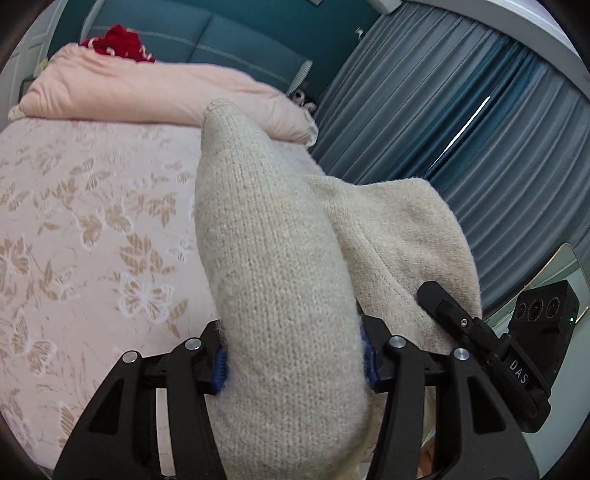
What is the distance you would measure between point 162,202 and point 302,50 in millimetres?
1908

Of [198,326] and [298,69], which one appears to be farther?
[298,69]

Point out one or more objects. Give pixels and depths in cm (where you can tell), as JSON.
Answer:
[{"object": "cream knitted garment", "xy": [280, 281]}, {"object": "bed", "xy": [92, 229]}, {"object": "pink pillow", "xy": [148, 92], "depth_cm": 63.0}]

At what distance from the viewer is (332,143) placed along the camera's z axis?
1917 mm

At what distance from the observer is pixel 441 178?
3.966 feet

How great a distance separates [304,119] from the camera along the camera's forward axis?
144.2 cm

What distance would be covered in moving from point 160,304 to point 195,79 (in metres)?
1.159

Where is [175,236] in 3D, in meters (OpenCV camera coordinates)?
(-0.277, -0.008, 0.479)

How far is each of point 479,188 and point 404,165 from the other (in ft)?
1.831

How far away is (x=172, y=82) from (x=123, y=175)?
0.626m

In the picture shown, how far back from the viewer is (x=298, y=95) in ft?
6.116

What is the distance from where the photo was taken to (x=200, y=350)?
71mm

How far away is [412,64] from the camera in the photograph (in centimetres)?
122.0

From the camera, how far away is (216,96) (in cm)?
93.3

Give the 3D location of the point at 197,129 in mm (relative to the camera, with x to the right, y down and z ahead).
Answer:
(-445, -503, 883)

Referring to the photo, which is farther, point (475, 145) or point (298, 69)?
point (298, 69)

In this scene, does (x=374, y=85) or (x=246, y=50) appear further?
(x=374, y=85)

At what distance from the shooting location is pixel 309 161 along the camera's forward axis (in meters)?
1.353
